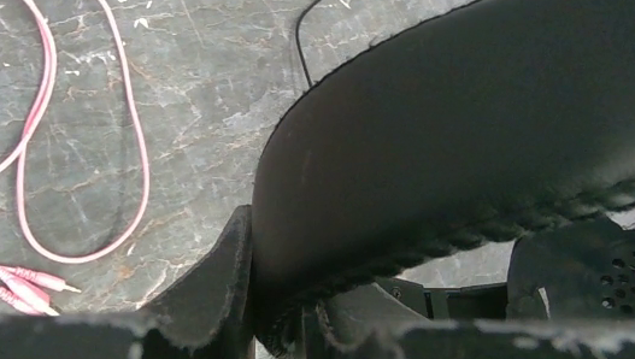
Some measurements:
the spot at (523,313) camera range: 7.3 inches.
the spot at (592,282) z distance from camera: 7.0 inches.
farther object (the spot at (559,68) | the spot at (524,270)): The spot at (524,270).
